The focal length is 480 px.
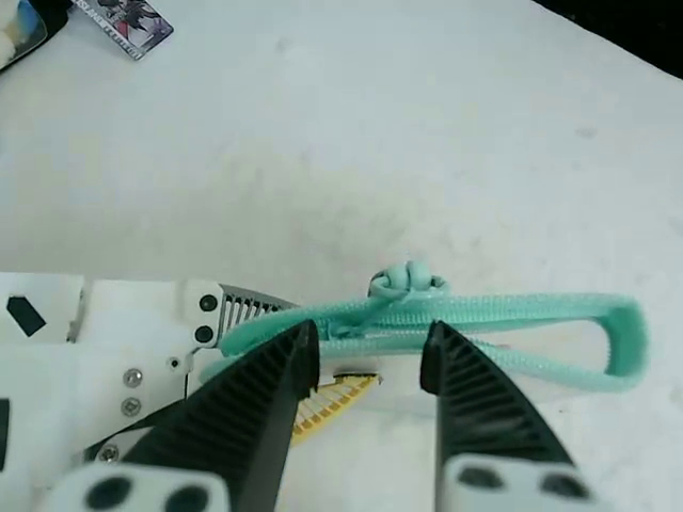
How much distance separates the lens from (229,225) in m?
0.393

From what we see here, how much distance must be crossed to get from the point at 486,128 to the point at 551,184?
0.250 feet

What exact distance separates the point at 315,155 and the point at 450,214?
0.128 metres

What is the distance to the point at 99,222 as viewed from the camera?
1.287 feet

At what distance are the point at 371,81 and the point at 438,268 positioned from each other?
0.196 m

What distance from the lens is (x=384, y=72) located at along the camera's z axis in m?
0.460

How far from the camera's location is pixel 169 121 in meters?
0.431

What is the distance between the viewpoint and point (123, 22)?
448 millimetres

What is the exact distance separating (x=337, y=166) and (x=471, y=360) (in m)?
0.320

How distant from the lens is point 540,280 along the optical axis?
37.9cm

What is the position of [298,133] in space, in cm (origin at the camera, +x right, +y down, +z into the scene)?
(-4.9, -11.0, 42.9)

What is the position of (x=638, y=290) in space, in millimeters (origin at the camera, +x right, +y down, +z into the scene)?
(221, 27, 375)

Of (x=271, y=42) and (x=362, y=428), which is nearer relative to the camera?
(x=362, y=428)

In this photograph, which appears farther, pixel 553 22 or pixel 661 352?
pixel 553 22

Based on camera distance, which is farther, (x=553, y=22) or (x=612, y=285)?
(x=553, y=22)

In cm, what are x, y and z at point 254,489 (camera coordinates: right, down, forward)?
(-1.7, 4.1, 8.5)

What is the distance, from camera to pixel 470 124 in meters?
0.437

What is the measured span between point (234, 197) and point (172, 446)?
1.097 feet

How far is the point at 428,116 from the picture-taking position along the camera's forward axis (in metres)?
0.440

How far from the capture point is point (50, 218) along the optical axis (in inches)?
15.49

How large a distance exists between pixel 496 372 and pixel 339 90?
388 mm
